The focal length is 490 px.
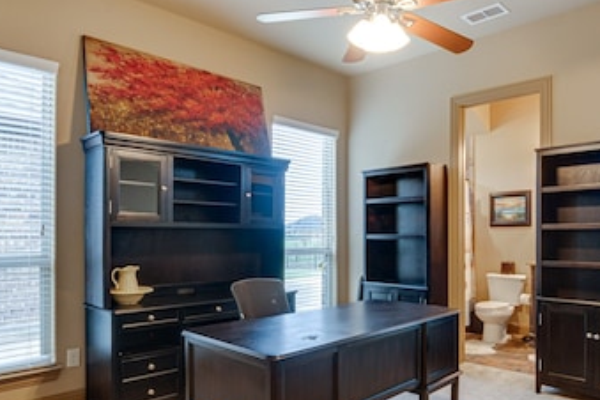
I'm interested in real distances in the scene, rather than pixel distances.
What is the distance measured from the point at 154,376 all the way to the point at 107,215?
1.14 meters

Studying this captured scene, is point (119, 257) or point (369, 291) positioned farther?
point (369, 291)

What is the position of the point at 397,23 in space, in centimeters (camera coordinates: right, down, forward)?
(53, -91, 258)

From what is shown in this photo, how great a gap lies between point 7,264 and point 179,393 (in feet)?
4.60

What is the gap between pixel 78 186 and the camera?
376 centimetres

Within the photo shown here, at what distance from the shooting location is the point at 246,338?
7.59ft

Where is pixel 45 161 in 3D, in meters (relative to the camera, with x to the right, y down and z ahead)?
(-1.68, -0.24, 3.63)

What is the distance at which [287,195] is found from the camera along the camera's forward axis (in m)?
5.04

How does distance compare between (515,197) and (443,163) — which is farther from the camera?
(515,197)

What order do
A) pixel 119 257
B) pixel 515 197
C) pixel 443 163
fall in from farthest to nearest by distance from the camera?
pixel 515 197
pixel 443 163
pixel 119 257

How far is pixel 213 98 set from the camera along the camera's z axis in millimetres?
4425

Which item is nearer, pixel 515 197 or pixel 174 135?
pixel 174 135

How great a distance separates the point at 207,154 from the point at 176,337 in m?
1.38

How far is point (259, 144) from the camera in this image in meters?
4.67

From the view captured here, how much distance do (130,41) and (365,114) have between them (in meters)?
2.46

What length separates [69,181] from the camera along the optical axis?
3.73 metres

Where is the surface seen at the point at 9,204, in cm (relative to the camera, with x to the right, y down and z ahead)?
(-184, 5, 348)

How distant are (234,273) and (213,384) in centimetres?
204

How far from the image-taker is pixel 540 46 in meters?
3.99

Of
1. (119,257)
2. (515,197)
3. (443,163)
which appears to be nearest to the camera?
(119,257)

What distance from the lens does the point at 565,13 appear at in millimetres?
3814

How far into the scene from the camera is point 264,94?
4.89 metres

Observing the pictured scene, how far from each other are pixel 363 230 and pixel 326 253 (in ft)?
1.57
